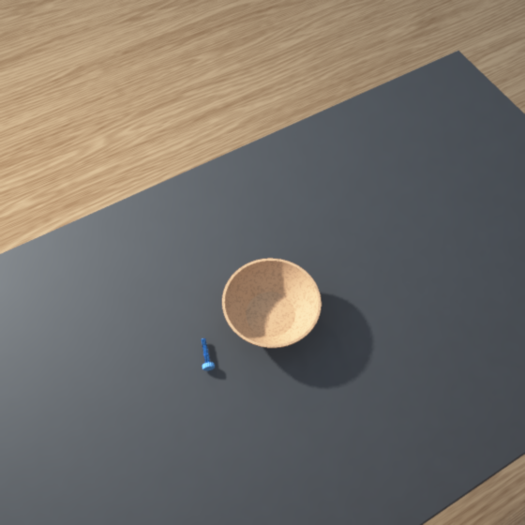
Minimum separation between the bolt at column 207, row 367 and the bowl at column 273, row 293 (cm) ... 4
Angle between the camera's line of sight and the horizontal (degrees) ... 60
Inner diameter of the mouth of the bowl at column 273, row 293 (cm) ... 11
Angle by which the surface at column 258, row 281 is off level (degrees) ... 50
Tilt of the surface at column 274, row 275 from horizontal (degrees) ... 53
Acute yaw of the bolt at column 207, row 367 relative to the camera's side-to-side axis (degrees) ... 77
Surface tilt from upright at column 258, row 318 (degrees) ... 90
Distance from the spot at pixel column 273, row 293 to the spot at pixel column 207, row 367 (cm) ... 13
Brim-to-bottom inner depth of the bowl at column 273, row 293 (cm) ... 4
